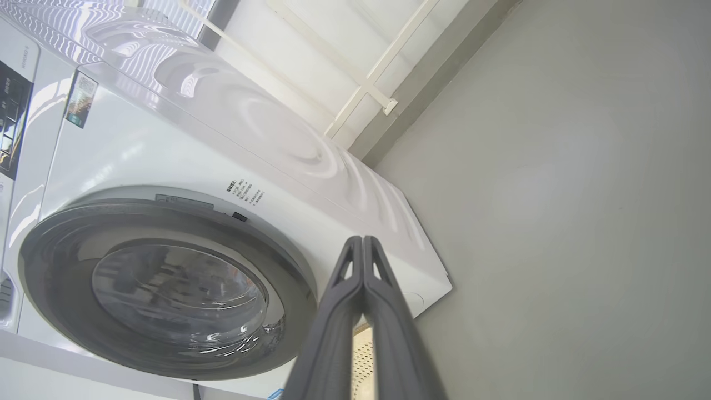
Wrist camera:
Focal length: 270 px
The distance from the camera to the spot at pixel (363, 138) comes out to 1.360 m.
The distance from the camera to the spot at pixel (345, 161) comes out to 0.745 m.
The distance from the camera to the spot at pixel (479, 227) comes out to 0.643 m.
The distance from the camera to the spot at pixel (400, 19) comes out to 1.137 m.
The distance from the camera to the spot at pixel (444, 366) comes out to 0.542 m.
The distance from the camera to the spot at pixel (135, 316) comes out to 0.525 m.
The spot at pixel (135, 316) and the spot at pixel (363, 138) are 1.140 m apart.
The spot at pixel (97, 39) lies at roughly 0.353 m from the camera.
